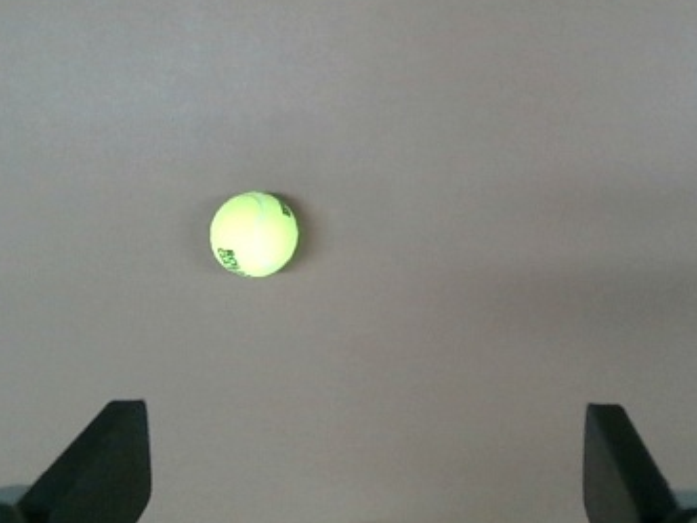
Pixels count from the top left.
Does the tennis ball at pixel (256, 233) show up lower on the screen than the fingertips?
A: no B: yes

A: no

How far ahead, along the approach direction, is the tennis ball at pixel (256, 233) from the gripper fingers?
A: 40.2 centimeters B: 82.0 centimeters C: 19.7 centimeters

A: 40.2 centimeters

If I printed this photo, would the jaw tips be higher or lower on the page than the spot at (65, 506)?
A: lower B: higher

B: higher

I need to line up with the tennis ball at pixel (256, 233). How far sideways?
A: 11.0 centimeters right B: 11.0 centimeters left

B: 11.0 centimeters left

